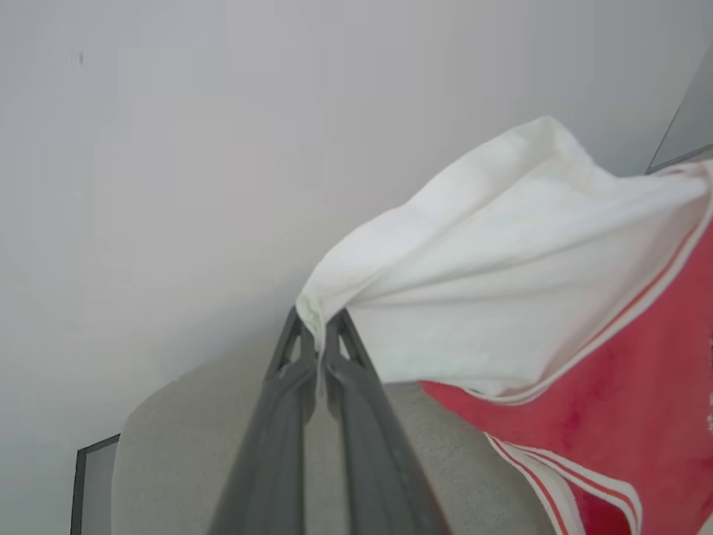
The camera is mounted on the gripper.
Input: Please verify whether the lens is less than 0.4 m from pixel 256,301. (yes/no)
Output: No
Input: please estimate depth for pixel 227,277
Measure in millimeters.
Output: ~527 mm
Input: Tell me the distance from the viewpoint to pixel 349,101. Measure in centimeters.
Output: ~39.5 cm
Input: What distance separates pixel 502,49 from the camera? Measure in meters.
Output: ~0.416 m
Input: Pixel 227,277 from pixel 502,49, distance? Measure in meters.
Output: ~0.457 m
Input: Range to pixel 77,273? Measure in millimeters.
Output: ~436 mm
